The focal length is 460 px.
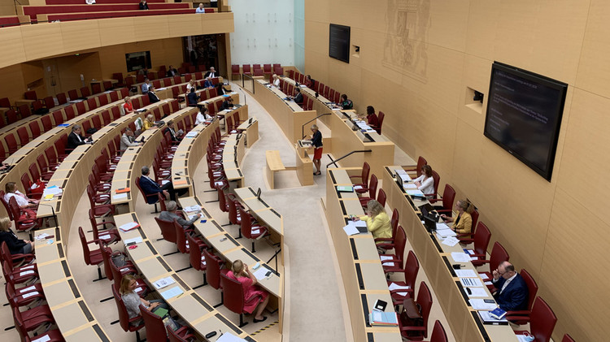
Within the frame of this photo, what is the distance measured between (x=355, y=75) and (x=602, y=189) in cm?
1179

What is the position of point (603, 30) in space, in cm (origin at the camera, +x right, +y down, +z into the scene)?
(342, -161, 527)

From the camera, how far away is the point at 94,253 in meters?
7.48

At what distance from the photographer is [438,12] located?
10.1m

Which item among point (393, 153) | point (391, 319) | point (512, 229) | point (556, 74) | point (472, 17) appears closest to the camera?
point (391, 319)

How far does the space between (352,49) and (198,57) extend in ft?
36.5

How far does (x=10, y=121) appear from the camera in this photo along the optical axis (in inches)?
520

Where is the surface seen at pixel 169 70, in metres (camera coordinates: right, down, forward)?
(-6.34, -4.72, 21.52)

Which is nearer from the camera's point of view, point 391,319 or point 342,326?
point 391,319

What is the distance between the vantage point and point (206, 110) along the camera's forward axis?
15383 millimetres

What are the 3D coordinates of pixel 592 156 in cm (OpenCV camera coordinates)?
(343, -17, 548)

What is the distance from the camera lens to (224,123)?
612 inches

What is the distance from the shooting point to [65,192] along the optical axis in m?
8.87

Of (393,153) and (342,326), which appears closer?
(342,326)

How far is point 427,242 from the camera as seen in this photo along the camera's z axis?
7031mm

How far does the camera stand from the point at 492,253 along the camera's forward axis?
6.55m

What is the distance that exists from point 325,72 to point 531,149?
14.0 meters

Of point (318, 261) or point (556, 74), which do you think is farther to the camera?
point (318, 261)

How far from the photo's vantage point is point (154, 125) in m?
13.6

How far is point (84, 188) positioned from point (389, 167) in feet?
22.8

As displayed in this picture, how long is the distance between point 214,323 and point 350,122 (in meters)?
8.15

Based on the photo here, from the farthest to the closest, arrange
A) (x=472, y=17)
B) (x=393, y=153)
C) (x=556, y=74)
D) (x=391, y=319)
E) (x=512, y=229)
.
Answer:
(x=393, y=153) > (x=472, y=17) > (x=512, y=229) > (x=556, y=74) > (x=391, y=319)

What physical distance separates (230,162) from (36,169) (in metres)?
4.12
